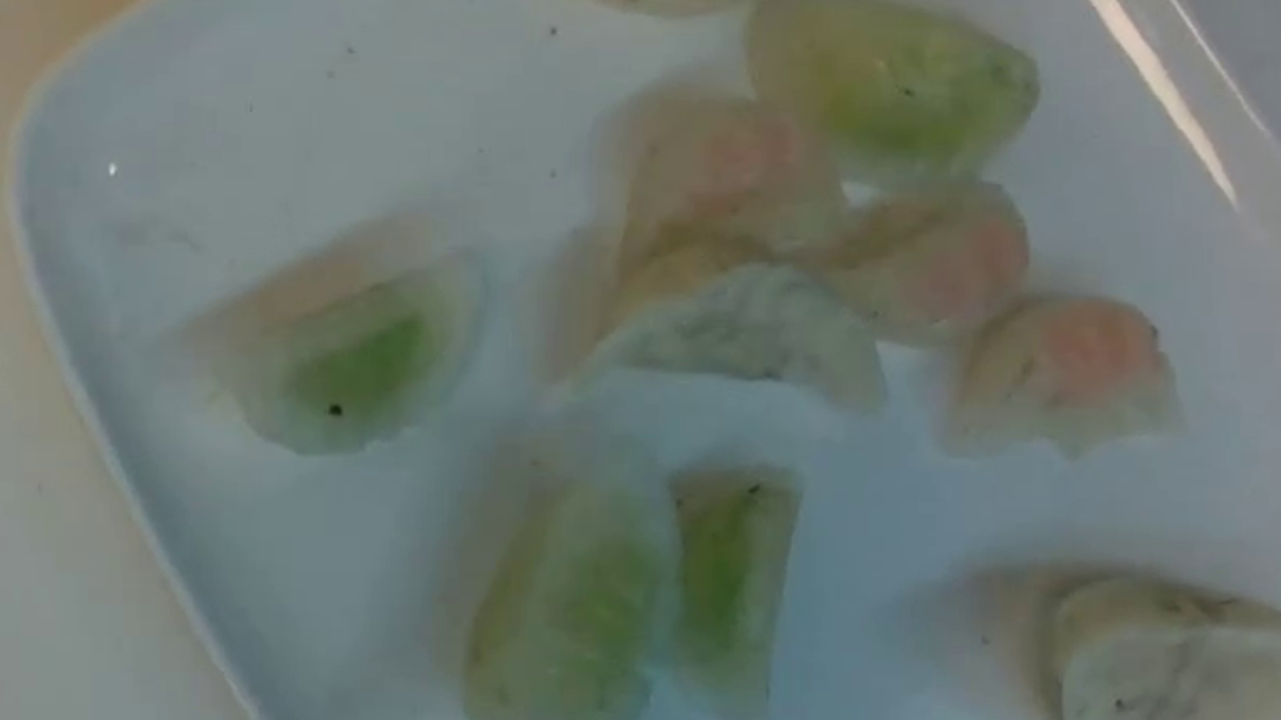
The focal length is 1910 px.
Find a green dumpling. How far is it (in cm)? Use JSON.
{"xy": [911, 87], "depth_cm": 34.8}
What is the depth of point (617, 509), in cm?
32.2
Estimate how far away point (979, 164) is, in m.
0.370
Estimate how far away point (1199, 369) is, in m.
0.378
